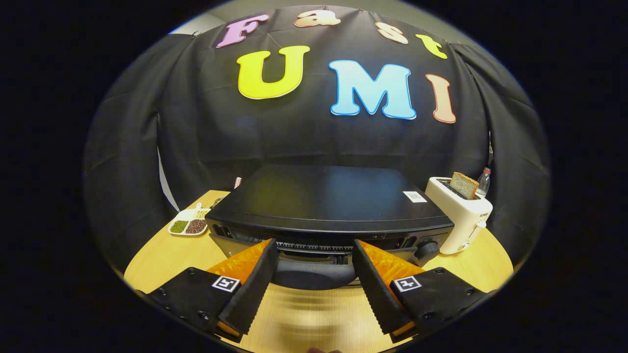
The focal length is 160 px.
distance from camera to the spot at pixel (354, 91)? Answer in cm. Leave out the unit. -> 51.6
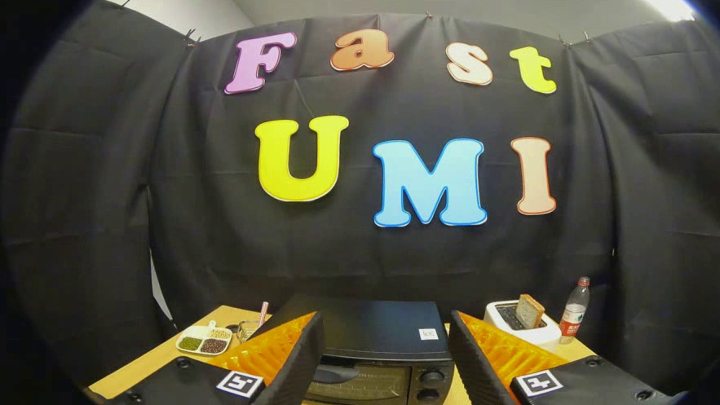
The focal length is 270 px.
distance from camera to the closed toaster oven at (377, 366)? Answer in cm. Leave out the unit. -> 31.5
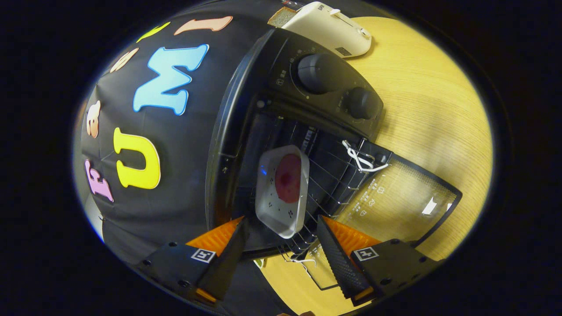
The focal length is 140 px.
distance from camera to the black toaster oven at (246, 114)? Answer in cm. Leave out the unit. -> 8.2
